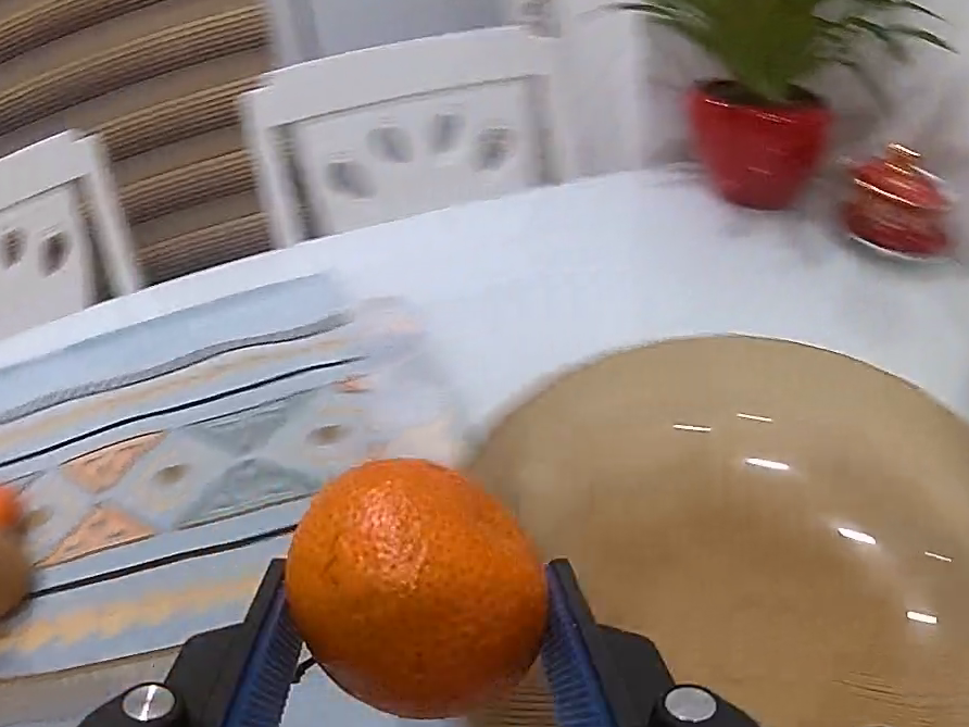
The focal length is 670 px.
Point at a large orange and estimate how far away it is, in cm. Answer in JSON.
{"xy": [417, 588], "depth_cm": 9.3}
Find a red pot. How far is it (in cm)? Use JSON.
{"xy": [755, 152], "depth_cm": 53.5}
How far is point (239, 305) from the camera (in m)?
0.569
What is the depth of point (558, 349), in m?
0.453
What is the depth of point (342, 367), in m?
0.443
